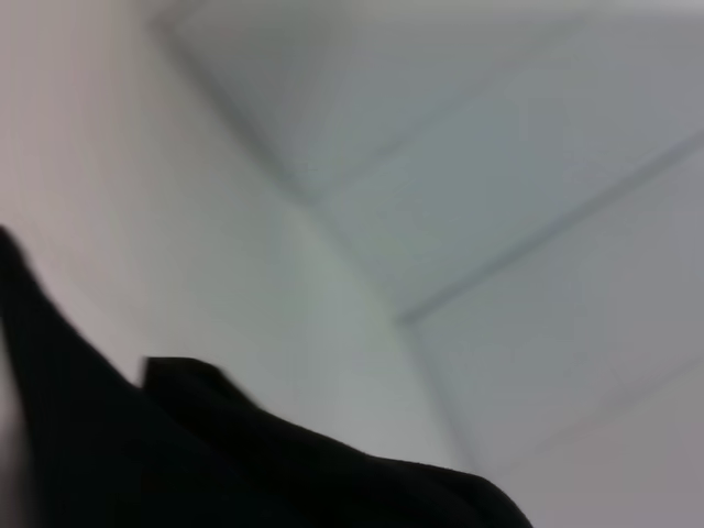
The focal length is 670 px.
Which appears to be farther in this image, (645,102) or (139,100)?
(645,102)

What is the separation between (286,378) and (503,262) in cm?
85.4

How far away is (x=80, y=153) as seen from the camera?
0.515 meters

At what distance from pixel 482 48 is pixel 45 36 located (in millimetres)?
695

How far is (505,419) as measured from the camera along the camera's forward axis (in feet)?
3.918

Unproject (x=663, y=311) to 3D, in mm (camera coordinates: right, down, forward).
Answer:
(544, 74, 1155)

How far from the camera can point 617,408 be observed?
1.098 meters

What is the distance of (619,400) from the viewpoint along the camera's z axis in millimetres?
1105

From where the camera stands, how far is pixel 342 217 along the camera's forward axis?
1.220 metres

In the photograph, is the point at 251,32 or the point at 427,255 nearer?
the point at 251,32

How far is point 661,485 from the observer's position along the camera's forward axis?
0.994 m

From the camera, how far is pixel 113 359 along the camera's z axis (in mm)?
398

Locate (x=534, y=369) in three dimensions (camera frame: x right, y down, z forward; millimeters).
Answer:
(343, 183, 1223)

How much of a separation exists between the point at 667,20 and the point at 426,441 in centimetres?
79.2

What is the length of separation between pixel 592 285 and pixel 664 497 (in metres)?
0.411

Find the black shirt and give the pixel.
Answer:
(220, 462)

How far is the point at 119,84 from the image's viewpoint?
67.9cm
